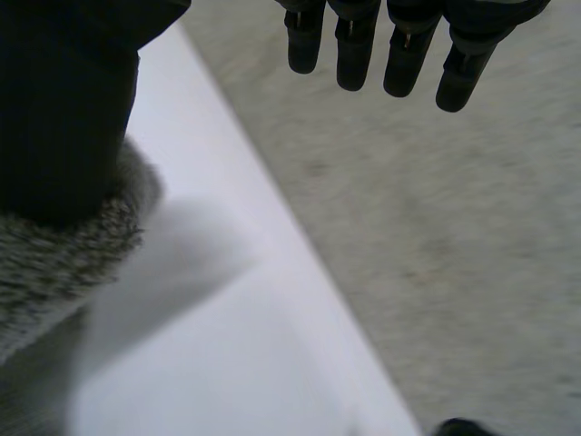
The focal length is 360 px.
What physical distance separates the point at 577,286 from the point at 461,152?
0.649 feet

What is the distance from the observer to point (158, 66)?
0.418 meters

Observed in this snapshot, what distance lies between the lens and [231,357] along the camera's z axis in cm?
25.5

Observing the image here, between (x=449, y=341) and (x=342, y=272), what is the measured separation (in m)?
0.168

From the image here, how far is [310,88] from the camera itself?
1.676 feet

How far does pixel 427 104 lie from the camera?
1.480ft

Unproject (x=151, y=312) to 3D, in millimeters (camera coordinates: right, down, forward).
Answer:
(-83, 59, 219)

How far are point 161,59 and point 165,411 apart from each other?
39.3 centimetres

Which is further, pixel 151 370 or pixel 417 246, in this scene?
pixel 417 246

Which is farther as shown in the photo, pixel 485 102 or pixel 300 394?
pixel 485 102

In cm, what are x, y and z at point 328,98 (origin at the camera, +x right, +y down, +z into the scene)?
(5.7, -16.4, 50.3)

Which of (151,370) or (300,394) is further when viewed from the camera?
(300,394)

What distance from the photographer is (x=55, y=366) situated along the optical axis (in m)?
0.164

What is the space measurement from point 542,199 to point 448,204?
0.100 m

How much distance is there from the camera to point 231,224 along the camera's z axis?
0.351m

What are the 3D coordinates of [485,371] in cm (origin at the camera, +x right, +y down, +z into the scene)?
(25.7, 20.4, 45.9)

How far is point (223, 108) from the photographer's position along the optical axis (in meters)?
0.519

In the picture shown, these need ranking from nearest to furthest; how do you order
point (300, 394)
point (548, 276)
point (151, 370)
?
point (151, 370) → point (300, 394) → point (548, 276)

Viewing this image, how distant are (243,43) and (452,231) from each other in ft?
1.324

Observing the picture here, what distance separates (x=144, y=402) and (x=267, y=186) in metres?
0.339

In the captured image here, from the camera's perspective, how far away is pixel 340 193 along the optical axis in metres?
0.514

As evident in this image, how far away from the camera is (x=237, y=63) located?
21.52 inches

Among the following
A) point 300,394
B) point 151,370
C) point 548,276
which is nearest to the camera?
point 151,370
